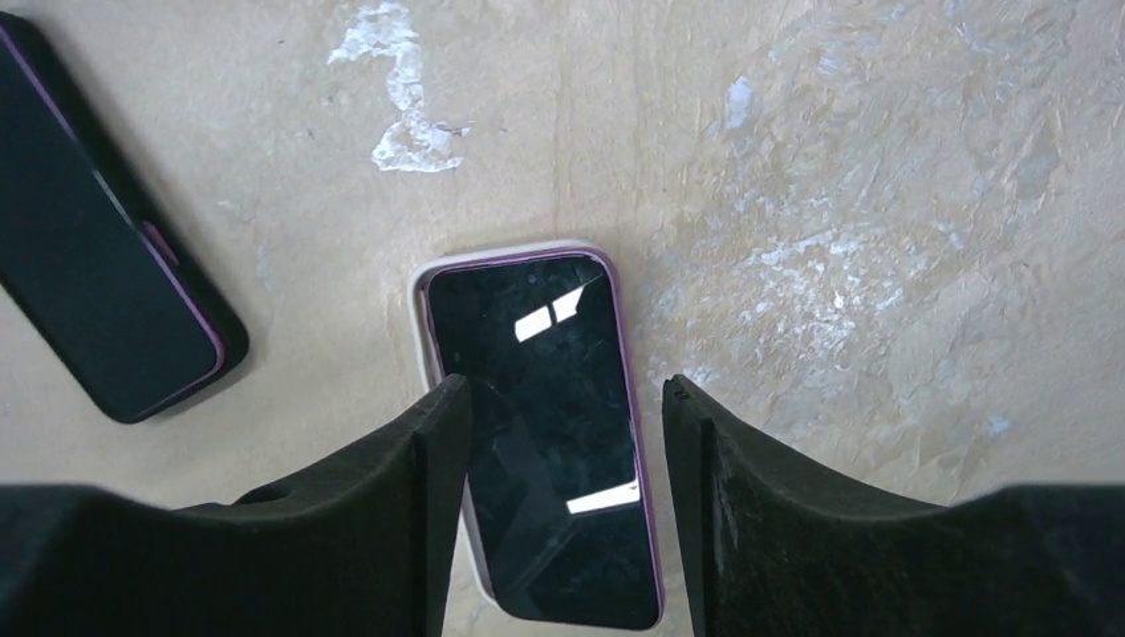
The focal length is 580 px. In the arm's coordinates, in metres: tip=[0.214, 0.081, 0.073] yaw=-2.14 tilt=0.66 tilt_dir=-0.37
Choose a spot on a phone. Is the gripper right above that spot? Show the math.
Phone: pixel (518, 308)
Where the gripper would land: (592, 332)
Error right in the image ~ -0.025 m
Error up in the image ~ 0.008 m
Image right, in the arm's axes = (cos(yaw), sin(yaw)) = (cos(-2.14), sin(-2.14)) = (-0.539, -0.842)
Image up, in the arm's axes = (-sin(yaw), cos(yaw)) = (0.842, -0.539)
Move = error right * image right + error up * image up = -0.025 * (-0.539, -0.842) + 0.008 * (0.842, -0.539) = (0.020, 0.017) m
New position = tip + move = (0.214, 0.081) + (0.020, 0.017) = (0.234, 0.098) m
Length of the move = sqrt(0.020**2 + 0.017**2) = 0.026 m
Lined up (within 0.02 m)? 0.026 >= 0.02, so no
